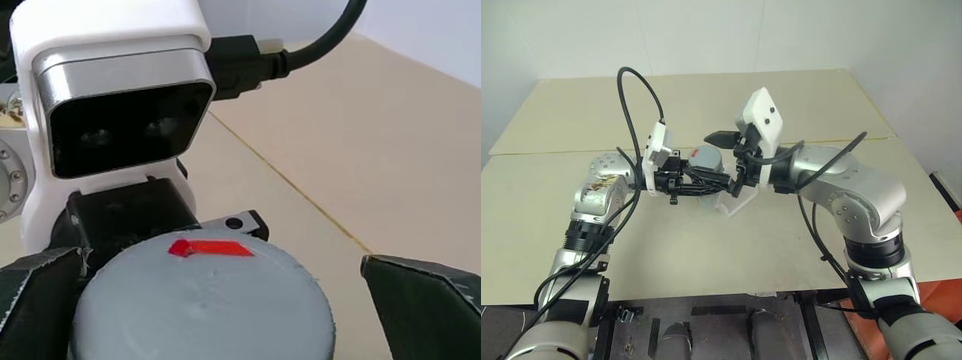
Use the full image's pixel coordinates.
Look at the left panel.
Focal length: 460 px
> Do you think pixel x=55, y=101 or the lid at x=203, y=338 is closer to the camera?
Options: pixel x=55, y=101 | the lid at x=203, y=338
the lid at x=203, y=338
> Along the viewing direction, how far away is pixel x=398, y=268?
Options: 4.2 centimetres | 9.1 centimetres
9.1 centimetres
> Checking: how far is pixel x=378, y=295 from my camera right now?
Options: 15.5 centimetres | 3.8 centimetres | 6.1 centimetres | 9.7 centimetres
9.7 centimetres
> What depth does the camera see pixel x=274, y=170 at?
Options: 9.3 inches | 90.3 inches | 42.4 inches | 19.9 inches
19.9 inches
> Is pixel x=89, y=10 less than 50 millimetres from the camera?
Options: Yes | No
No
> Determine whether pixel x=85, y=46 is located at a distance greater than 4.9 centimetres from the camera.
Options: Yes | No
Yes
